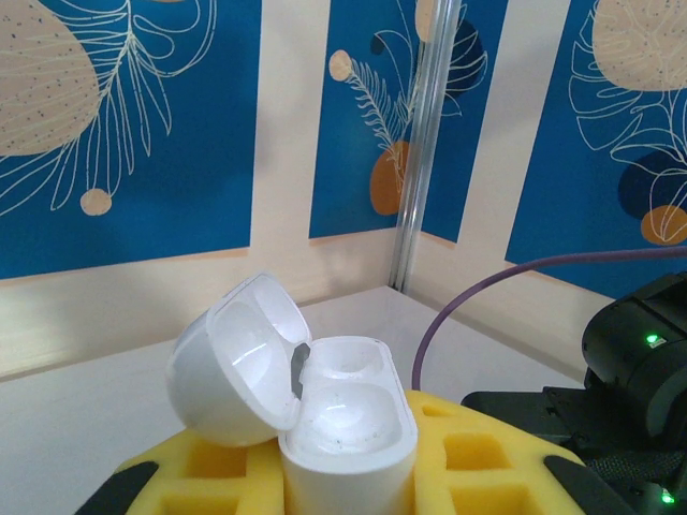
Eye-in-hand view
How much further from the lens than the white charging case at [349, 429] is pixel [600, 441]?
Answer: It's 14.9 centimeters farther away.
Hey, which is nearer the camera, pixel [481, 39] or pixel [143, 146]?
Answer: Going with pixel [143, 146].
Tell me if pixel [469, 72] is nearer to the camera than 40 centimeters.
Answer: no
